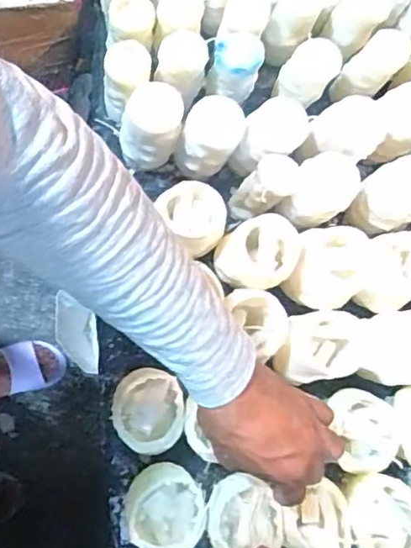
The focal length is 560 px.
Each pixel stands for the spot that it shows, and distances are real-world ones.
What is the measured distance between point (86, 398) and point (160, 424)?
0.709 metres

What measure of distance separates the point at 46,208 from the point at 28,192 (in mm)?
15

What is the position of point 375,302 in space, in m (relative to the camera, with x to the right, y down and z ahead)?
(0.172, 0.026, 0.615)

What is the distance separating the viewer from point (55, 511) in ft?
3.839

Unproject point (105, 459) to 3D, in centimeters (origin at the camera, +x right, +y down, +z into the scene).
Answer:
(-21.9, 38.9, 120.5)

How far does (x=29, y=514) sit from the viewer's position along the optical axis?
116.3 centimetres

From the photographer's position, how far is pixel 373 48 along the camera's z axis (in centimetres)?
65.1

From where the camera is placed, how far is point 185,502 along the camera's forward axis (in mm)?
532

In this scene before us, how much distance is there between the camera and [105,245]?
33.4cm

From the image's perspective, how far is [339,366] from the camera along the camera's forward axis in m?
0.596

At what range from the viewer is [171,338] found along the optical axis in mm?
389

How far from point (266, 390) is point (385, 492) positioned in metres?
0.224

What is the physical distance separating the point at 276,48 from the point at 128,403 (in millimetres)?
453

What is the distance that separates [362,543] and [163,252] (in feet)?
1.237

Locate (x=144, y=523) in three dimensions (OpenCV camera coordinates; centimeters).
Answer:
(-5.9, 22.4, 52.5)

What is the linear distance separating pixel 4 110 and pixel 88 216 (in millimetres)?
78

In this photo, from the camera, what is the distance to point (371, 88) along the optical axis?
669 millimetres

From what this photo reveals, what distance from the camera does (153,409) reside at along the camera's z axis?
0.552m
